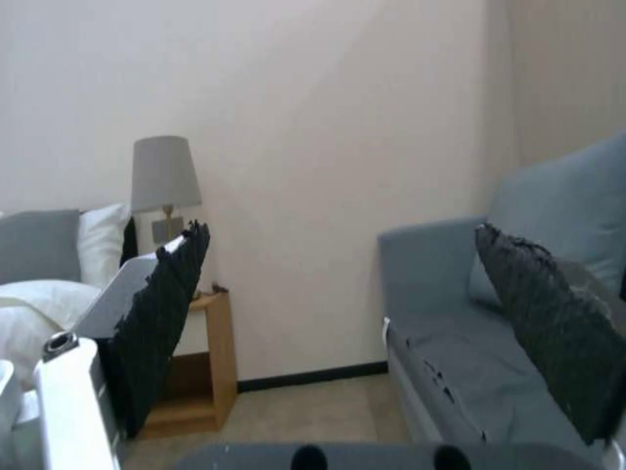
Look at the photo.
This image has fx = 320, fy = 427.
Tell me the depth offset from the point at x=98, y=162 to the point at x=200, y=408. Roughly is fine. -1 ft
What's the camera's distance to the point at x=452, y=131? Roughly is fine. 5 ft
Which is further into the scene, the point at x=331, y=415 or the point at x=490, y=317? the point at x=331, y=415
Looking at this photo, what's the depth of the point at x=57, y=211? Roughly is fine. 5 ft
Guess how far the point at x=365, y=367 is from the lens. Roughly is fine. 6 ft
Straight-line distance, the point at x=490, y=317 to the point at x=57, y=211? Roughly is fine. 6 ft
